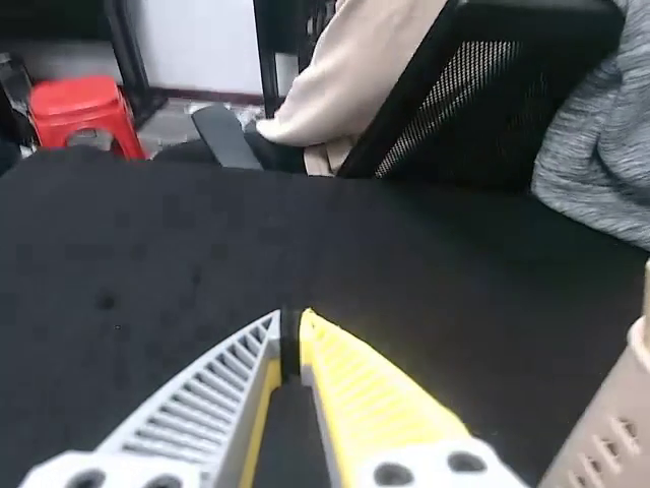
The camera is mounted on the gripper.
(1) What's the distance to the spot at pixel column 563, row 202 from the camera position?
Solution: roughly 0.446 meters
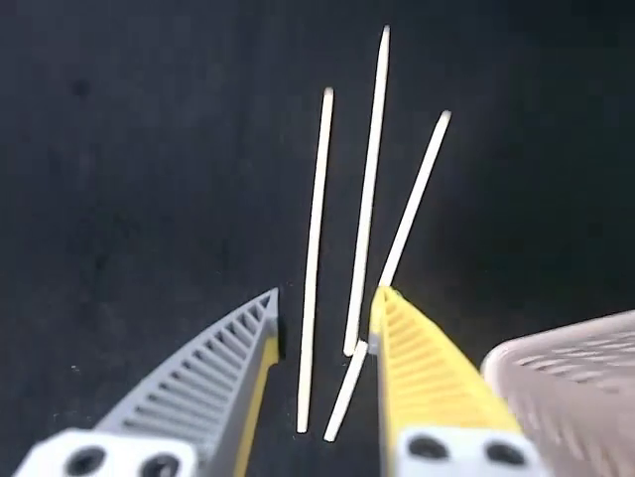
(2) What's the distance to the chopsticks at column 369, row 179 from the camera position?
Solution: roughly 0.255 meters
